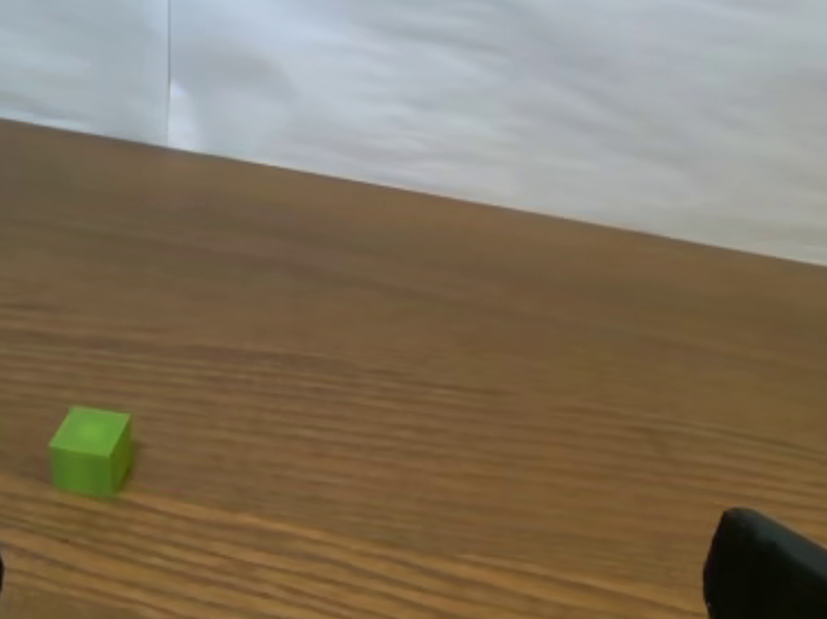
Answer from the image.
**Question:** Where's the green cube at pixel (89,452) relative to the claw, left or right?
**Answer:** That's left.

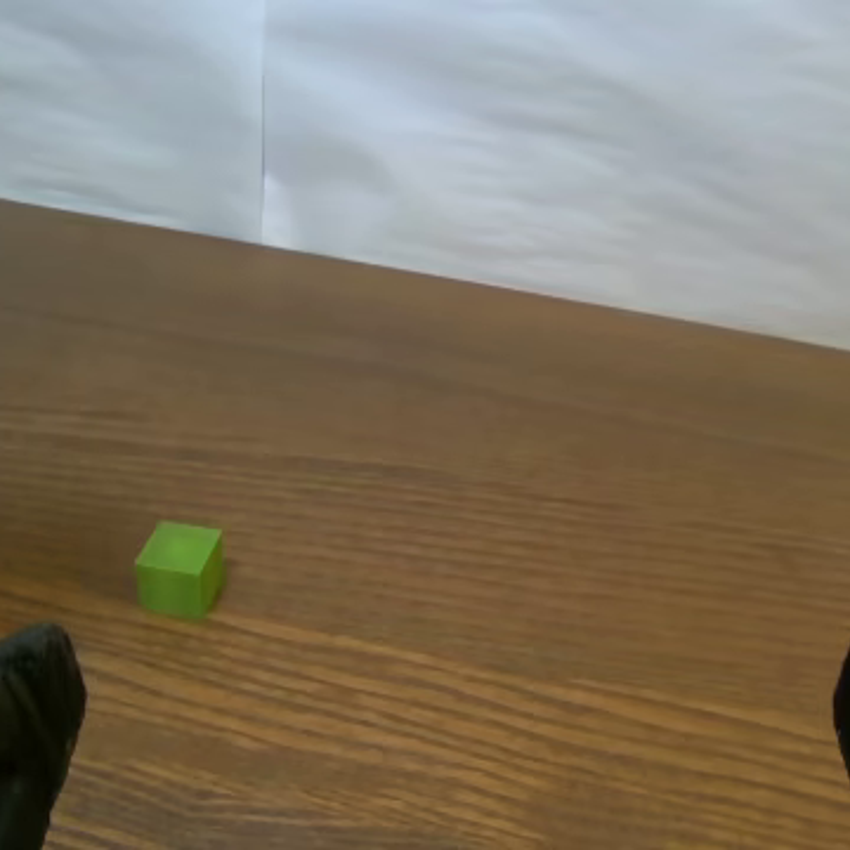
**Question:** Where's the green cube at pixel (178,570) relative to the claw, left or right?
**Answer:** That's left.

